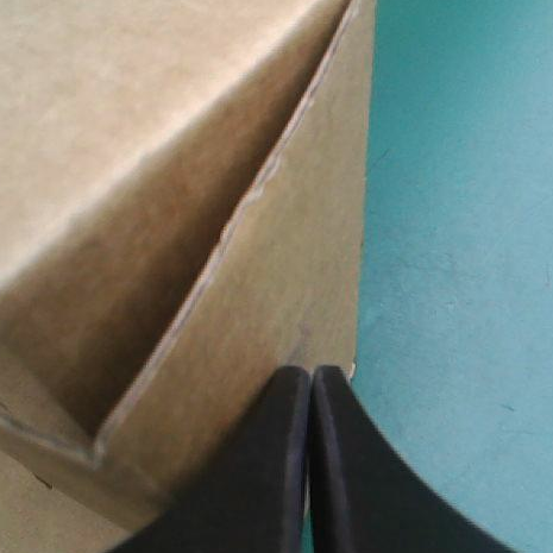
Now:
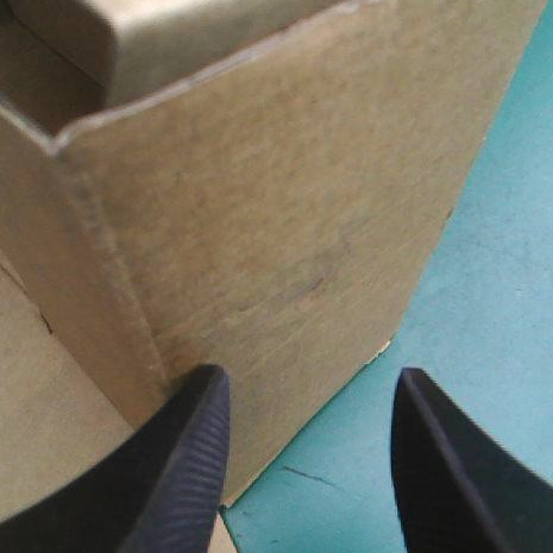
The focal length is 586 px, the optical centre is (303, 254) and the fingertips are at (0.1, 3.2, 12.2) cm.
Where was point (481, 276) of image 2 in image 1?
[413, 296]
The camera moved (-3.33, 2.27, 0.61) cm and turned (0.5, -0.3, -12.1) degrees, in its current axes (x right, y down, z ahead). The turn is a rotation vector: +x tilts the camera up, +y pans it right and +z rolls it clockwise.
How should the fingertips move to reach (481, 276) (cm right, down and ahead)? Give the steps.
In image 1: (413, 296)
Lens distortion: small
With the camera's turn undone = (413, 296) rotated by (-0.5, 0.3, 12.1) degrees = (404, 324)
Parallax in x = 404 − 481 = -77 px
Pixels from centre = 404 − 303 = 101 px
Depth = (focal length × move right − pixels from centre × move ahead) ÷ parallax = (586 × (-3.33) − 101 × 0.61) ÷ (-77) = (-1951.38 − 61.61) ÷ (-77) = -2012.99 ÷ (-77) = 26.1 cm
Right of the camera = (x − centre x) × depth ÷ focal length = (481 − 303) × 26.1 ÷ 586 = 7.9 cm
Down from the camera = (y − centre y) × depth ÷ focal length = (276 − 254) × 26.1 ÷ 586 = 1.0 cm
From the fingertips = (right, down, depth) − fingertips = (7.9, 1.0, 26.1) − (0.1, 3.2, 12.2) = (7.8, -2.2, 13.9) cm
Is that point where the fingertips would close? no
